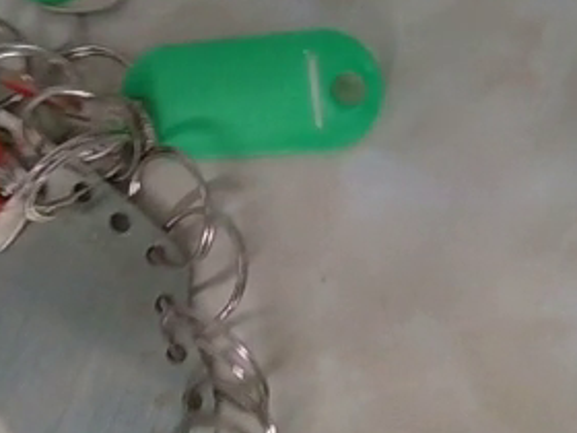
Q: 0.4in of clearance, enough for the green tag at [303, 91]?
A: No.
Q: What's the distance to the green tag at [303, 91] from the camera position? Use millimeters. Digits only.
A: 145
